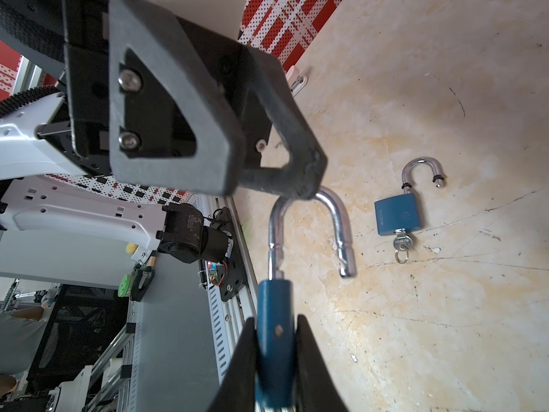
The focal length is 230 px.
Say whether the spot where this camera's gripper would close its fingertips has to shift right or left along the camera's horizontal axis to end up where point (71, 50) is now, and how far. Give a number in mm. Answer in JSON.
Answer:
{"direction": "left", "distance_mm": 76}

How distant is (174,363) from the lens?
0.506 metres

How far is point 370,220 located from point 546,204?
150 mm

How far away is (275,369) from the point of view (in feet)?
0.227

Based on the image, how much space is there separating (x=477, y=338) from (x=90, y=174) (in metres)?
0.380

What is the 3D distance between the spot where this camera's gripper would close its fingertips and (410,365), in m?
0.212

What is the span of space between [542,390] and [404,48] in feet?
1.286

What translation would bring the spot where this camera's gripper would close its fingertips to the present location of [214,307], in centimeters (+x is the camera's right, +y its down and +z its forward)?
(-11.7, 14.1, 36.9)

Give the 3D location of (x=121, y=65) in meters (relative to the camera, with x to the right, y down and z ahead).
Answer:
(-0.055, -0.048, 0.082)

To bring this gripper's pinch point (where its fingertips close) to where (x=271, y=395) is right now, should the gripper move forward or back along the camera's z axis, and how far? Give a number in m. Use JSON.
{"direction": "back", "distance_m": 0.032}

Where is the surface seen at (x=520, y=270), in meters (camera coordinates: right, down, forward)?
(0.204, 0.050, 0.196)

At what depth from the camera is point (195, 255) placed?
0.422 meters

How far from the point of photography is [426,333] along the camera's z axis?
0.745ft

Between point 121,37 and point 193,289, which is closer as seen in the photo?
point 121,37

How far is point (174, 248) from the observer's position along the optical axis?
1.302 feet

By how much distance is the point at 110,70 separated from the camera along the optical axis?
8.6 centimetres

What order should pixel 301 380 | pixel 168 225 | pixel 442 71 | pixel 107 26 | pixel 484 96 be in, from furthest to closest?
pixel 168 225, pixel 442 71, pixel 484 96, pixel 107 26, pixel 301 380

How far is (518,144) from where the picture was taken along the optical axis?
0.729 ft

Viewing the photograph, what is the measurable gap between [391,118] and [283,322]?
1.099ft

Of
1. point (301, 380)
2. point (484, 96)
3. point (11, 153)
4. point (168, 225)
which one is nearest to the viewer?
point (301, 380)

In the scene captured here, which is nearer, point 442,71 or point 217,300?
point 442,71

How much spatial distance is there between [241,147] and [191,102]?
0.069 ft

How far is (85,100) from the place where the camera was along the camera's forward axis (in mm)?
95

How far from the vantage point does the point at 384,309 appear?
10.18 inches

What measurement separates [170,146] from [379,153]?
0.974ft

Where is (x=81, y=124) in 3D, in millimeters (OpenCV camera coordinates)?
(-88, -35, 103)

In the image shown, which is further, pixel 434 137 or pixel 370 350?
pixel 434 137
